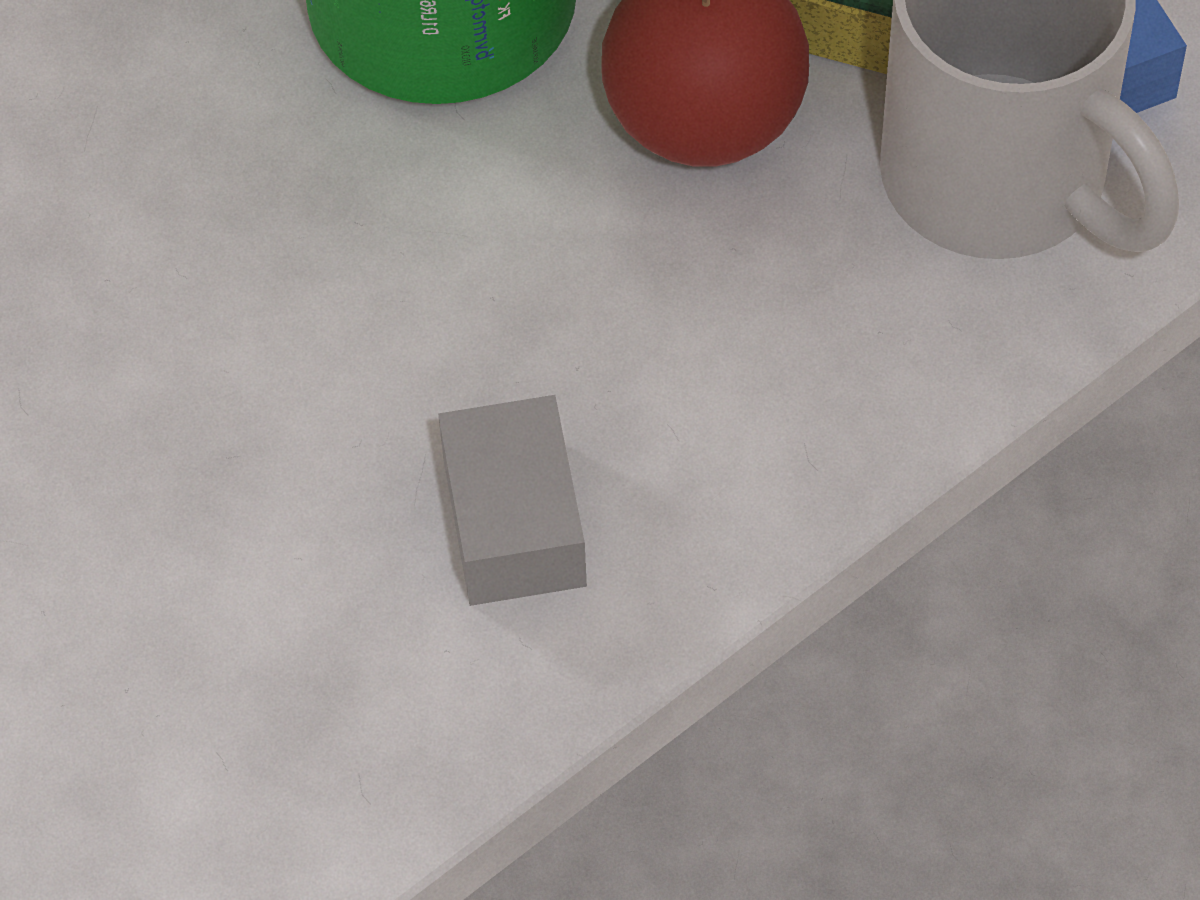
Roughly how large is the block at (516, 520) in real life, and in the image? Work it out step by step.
True size ≈ 5.7 cm
Endpoints: (496, 404), (530, 595)
Apparent size = √((530 - 496)² + (595 - 404)²) = 194 px
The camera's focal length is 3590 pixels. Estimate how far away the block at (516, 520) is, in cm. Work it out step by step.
Distance from the camera = focal length · true size / apparent size = 3590 · 5.7 / 194 = 105.5 cm
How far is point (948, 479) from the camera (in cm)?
106.8
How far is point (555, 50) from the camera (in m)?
1.14
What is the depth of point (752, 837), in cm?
188.8
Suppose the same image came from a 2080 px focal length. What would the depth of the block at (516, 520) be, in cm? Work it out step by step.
Distance from the camera = focal length · true size / apparent size = 2080 · 5.7 / 194 = 61.1 cm
